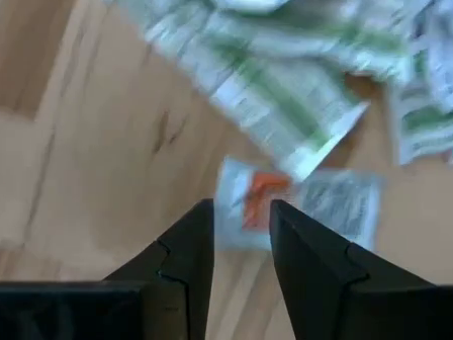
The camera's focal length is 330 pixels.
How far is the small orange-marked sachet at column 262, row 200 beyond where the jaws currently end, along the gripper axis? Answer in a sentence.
For the fingertips to be even with the small orange-marked sachet at column 262, row 200, the arm must advance 8 mm.

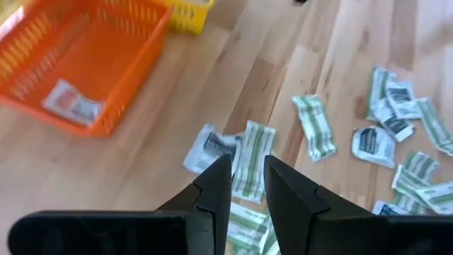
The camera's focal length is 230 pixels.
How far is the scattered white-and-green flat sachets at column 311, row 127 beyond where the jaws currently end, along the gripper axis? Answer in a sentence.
For the fingertips to be even with the scattered white-and-green flat sachets at column 311, row 127, the arm must advance 160 mm.

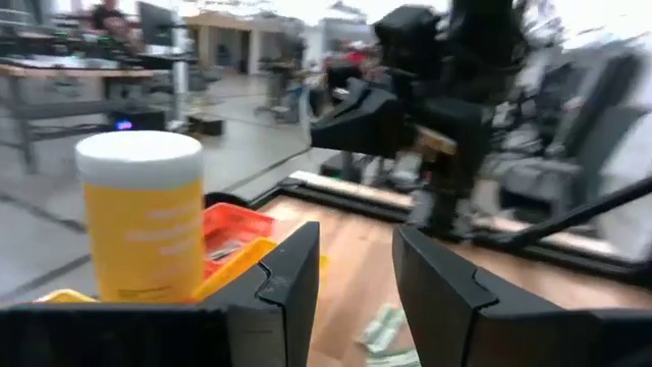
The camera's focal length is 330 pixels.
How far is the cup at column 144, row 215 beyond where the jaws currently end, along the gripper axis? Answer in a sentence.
For the fingertips to be even with the cup at column 144, row 215, the arm must advance 171 mm.

